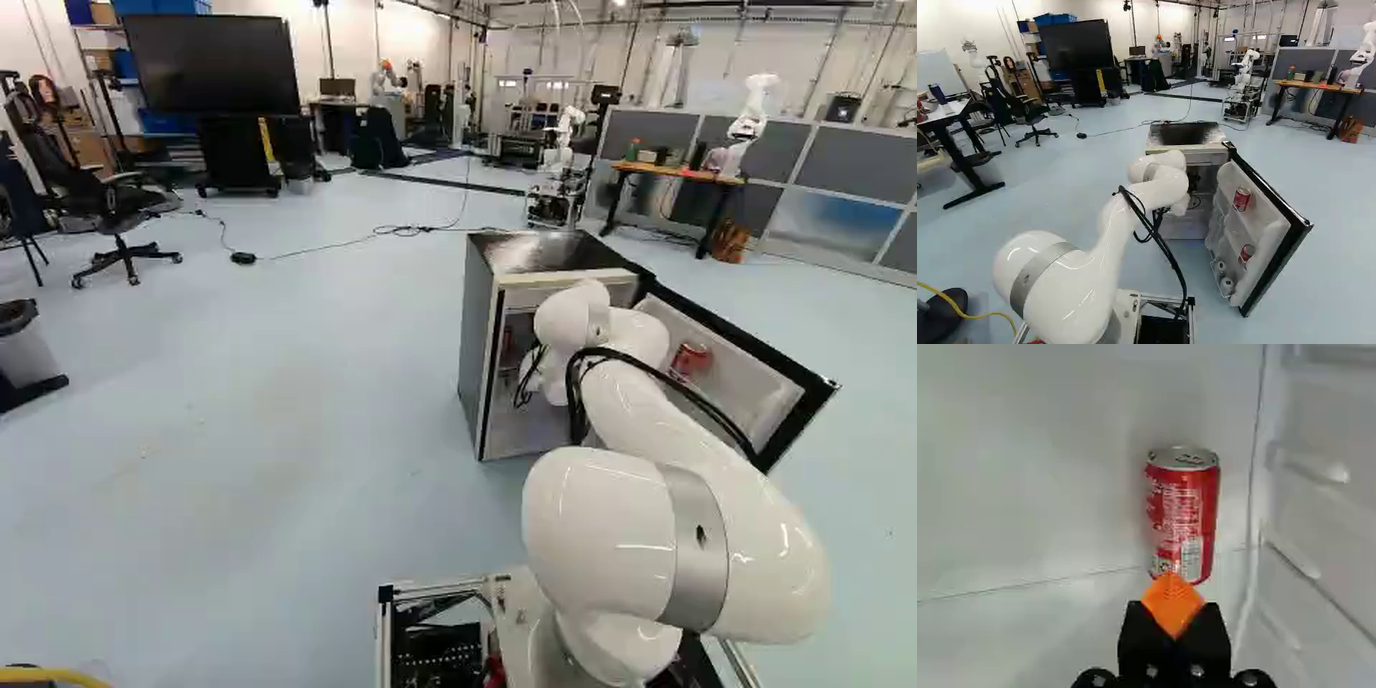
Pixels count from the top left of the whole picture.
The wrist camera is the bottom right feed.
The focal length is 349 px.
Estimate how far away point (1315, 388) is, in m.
0.260
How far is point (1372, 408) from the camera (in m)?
0.217
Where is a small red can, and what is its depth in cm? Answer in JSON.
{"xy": [1182, 509], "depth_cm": 25.0}
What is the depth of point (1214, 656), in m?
0.136
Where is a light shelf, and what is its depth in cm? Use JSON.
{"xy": [1026, 626], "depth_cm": 32.1}
